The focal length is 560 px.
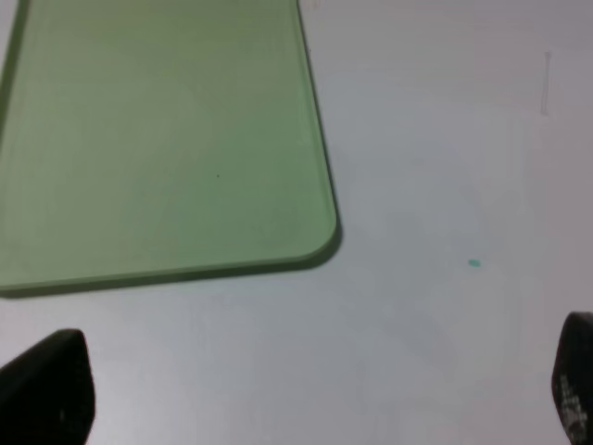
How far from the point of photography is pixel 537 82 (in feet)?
1.644

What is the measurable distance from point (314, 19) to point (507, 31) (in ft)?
0.600

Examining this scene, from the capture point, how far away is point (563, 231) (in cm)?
41.9

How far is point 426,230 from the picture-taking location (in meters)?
0.422

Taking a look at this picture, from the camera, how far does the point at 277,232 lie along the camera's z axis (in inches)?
16.56

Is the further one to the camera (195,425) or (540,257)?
(540,257)

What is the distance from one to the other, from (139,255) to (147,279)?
2.0 centimetres

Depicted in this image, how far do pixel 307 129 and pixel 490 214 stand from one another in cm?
16.2

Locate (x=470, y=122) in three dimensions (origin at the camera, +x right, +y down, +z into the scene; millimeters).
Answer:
(147, -81, 478)

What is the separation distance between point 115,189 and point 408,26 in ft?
1.029

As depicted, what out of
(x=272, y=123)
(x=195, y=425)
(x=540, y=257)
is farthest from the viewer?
(x=272, y=123)

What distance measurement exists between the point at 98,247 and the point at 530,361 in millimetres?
309

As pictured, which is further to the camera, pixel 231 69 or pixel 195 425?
pixel 231 69

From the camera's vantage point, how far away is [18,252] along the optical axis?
16.31 inches

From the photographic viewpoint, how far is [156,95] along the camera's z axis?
498 millimetres

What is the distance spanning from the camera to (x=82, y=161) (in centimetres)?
46.0

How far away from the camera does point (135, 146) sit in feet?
1.533

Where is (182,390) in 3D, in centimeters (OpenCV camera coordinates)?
(-7.2, 10.9, 36.2)

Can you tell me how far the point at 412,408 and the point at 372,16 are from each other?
37.4 cm

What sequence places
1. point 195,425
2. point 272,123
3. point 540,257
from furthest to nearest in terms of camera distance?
point 272,123
point 540,257
point 195,425

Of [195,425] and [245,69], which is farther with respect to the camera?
[245,69]

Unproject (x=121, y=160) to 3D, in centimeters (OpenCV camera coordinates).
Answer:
(-14.1, -4.8, 46.0)

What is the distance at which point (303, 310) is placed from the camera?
0.390 m
